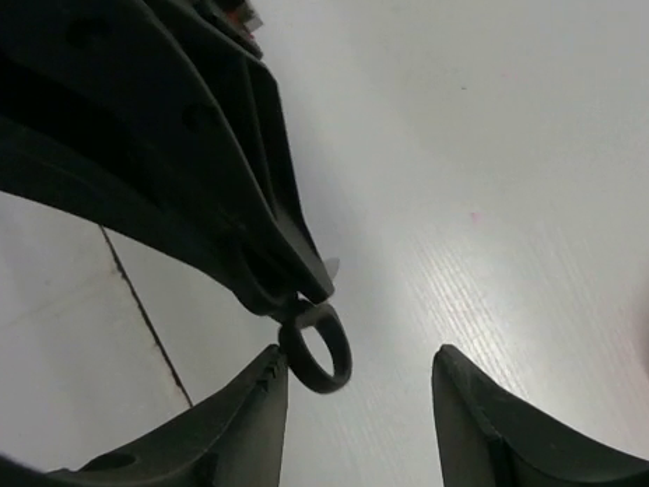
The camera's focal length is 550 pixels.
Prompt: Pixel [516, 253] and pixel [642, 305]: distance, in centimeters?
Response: 10.3 cm

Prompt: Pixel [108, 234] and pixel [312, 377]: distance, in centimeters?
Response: 33.7 cm

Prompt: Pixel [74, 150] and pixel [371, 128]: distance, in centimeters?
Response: 31.8 cm

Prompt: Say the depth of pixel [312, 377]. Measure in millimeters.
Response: 155 mm

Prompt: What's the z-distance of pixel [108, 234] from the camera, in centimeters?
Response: 44.6 cm

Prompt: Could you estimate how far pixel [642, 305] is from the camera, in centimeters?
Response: 39.6 cm

